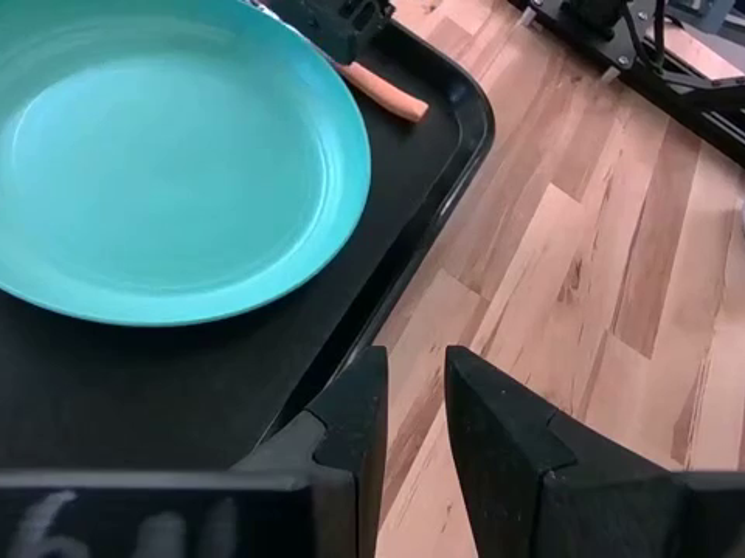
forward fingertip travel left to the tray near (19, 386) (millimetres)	118
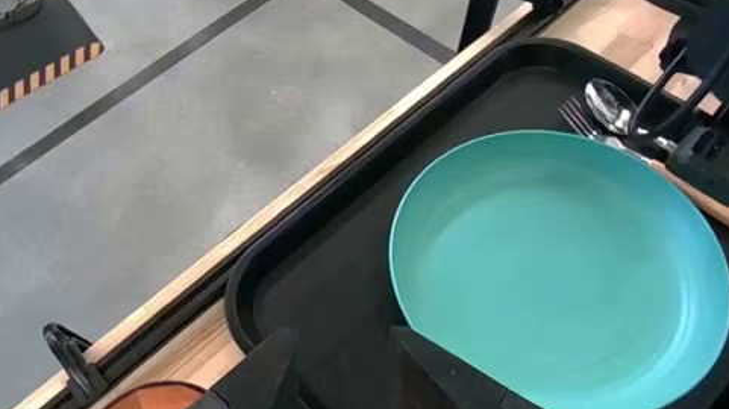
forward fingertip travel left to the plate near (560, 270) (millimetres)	291
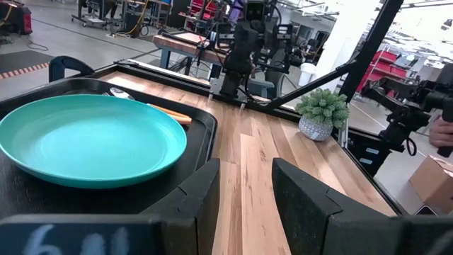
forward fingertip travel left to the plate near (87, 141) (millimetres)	240
